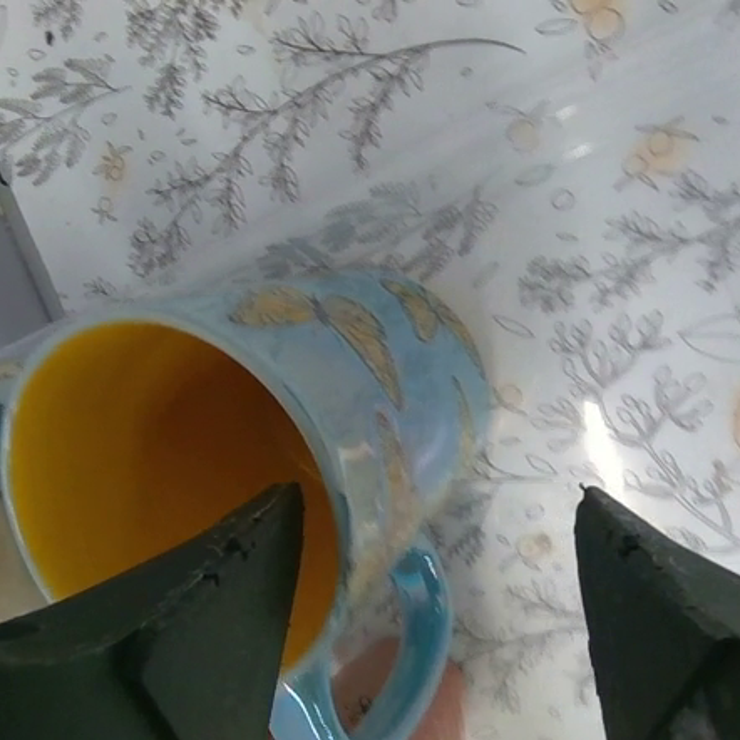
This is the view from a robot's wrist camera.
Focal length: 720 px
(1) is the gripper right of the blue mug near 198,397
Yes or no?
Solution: yes
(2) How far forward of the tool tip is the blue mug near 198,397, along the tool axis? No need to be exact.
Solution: 0.04 m along the approach axis.
